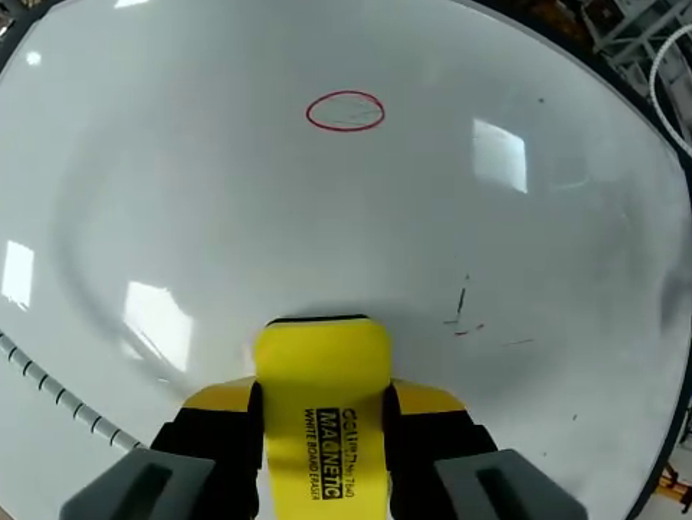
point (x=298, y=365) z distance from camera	10 centimeters
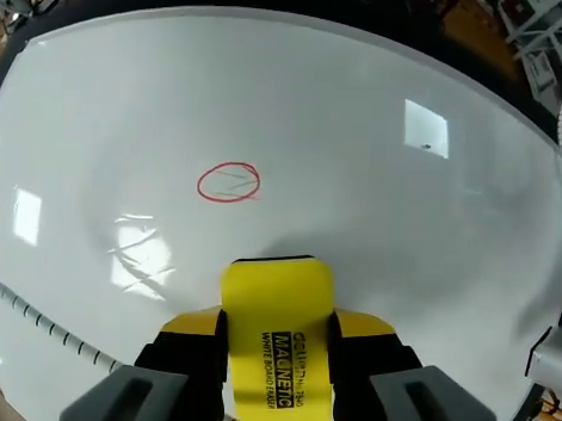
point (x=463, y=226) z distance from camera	17 centimeters
